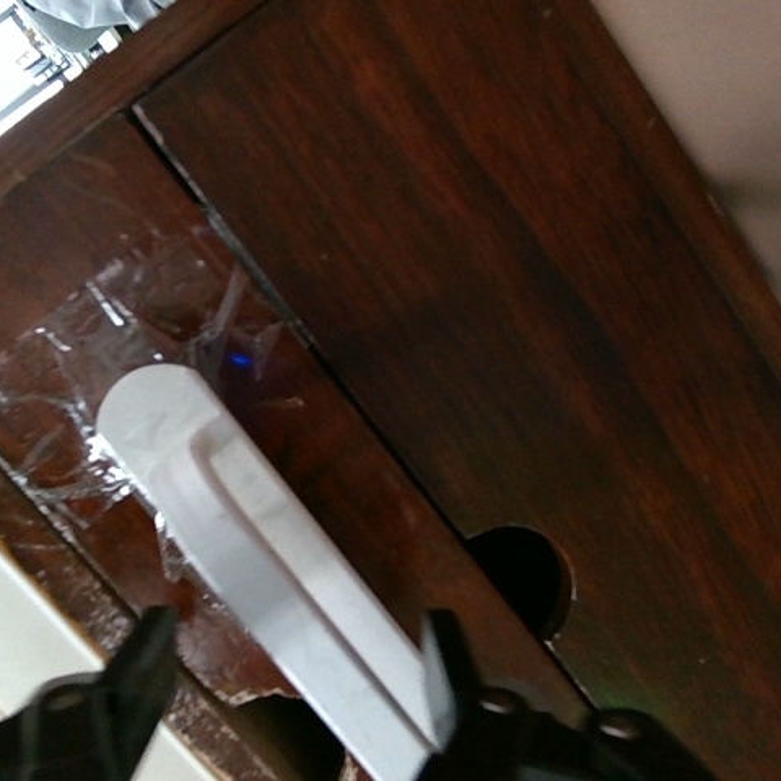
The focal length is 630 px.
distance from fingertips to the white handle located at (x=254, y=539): 26 millimeters
